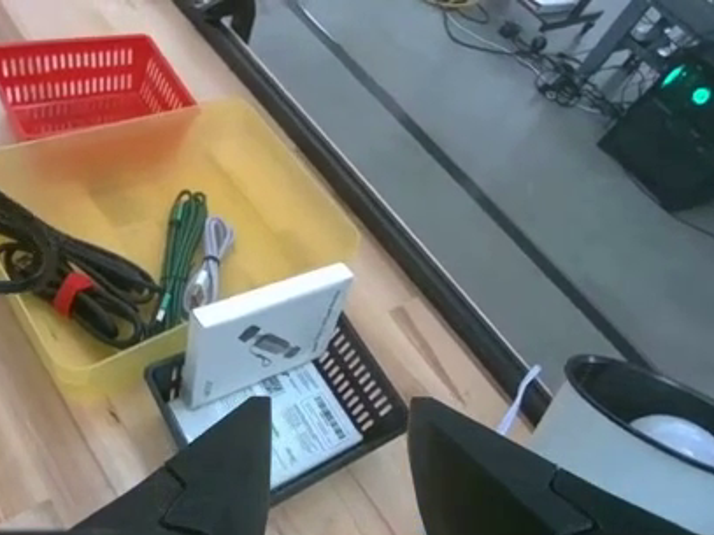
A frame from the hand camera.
**Question:** How far do the fingertips need to slide left or right to match up with the white box @ [260, 332] (inches)? Roughly is fine. Positive means right.
**Answer:** -1

**Question:** how far ahead of the gripper tips is the yellow bin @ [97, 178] along its axis
Answer in inches. Roughly is fine.
**Answer:** 16

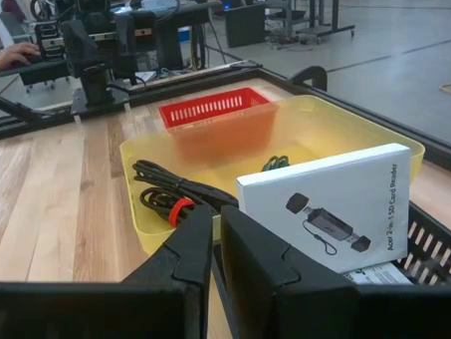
**Question:** How far do the fingertips need to slide left or right to match up with the yellow bin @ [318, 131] (inches)? Roughly is fine. Use signs: + is right.
**Answer:** 6

**Question:** how far ahead of the gripper tips is the yellow bin along its axis
Answer in inches. Roughly is fine.
**Answer:** 12

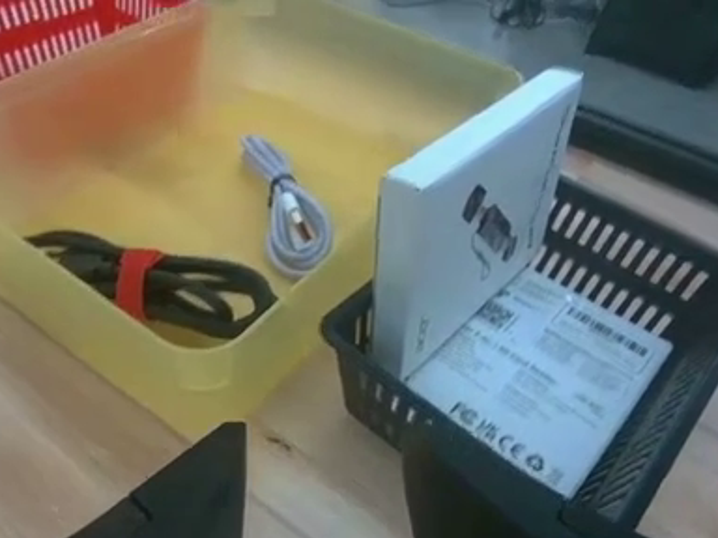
**Question:** How far do the fingertips need to slide left or right to match up with the white box @ [468, 193] (inches)? Roughly is fine. Count right as positive.
**Answer:** 2

**Question:** how far ahead of the gripper tips is the yellow bin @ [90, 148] along its axis
Answer in inches. Roughly is fine.
**Answer:** 10

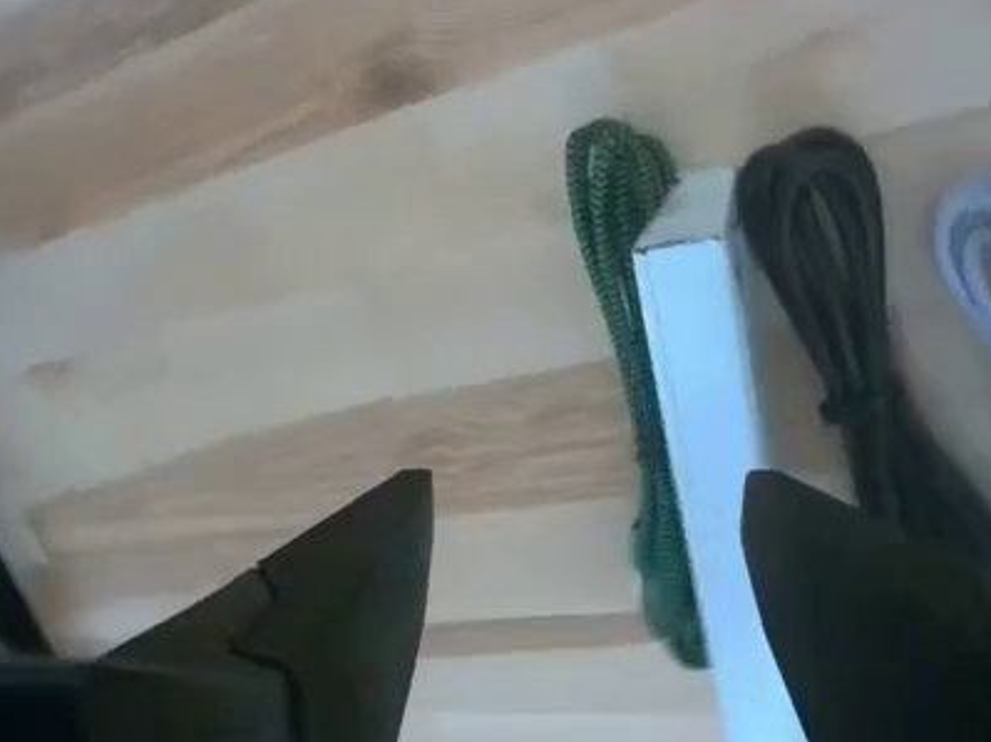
**Question:** How far do the fingertips need to slide left or right to match up with the slim white cardboard box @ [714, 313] (inches)? Roughly is fine. Positive means right.
**Answer:** 1

